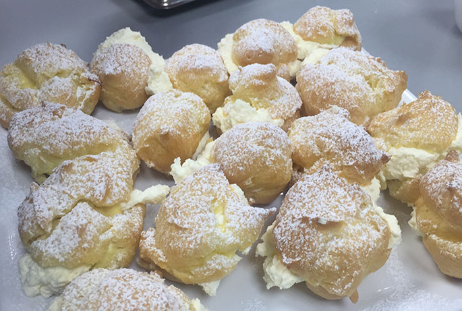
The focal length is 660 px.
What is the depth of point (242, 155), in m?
0.374
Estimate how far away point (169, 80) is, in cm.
43.3
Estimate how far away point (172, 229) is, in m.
0.347
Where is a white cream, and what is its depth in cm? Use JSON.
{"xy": [156, 59], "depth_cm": 45.7}
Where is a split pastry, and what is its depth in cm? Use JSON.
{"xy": [82, 220], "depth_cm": 34.8}
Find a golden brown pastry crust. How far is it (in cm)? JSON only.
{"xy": [201, 229], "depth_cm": 34.3}
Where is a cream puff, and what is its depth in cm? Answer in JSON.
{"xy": [327, 237], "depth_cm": 34.5}
